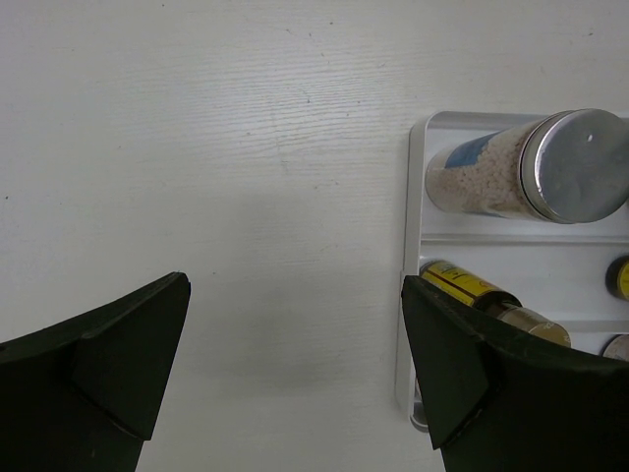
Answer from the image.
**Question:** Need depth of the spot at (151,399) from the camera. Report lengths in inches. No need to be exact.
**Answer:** Approximately 5in.

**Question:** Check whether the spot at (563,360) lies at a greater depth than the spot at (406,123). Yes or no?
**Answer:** No.

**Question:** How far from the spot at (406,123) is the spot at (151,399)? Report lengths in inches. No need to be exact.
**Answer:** Approximately 12in.

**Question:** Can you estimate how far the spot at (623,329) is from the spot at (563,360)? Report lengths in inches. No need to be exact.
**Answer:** Approximately 16in.

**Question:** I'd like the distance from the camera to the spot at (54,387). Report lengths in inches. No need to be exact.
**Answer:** Approximately 3in.

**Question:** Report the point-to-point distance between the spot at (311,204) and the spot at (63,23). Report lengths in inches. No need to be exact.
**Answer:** Approximately 10in.

